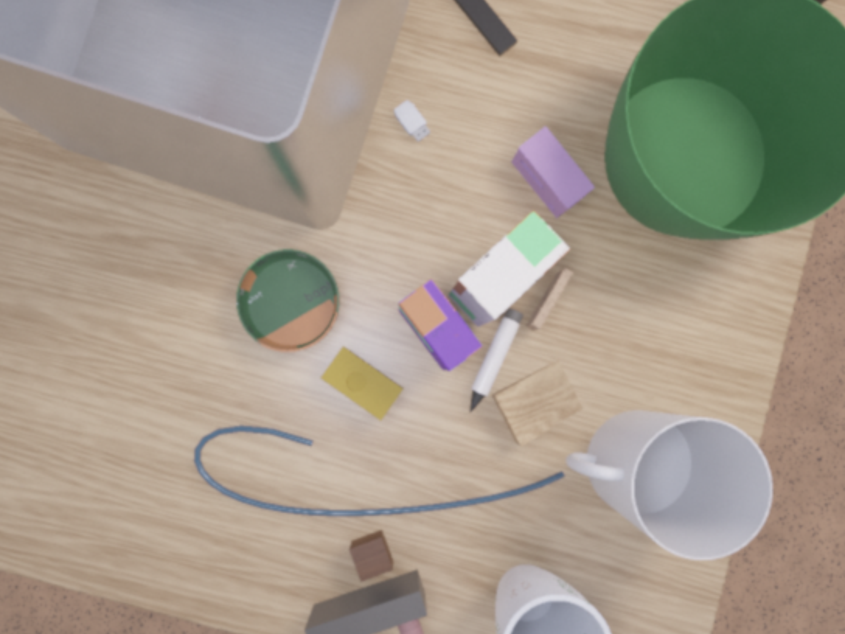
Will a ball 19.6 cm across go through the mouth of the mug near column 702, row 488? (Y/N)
N.
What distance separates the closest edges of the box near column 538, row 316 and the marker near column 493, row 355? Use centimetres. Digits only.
0.6
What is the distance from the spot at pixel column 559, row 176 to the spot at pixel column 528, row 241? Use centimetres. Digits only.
10.7
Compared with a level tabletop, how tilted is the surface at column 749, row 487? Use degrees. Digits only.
89
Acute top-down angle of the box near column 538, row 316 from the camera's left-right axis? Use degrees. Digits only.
59
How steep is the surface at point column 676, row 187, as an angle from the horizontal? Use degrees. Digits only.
0
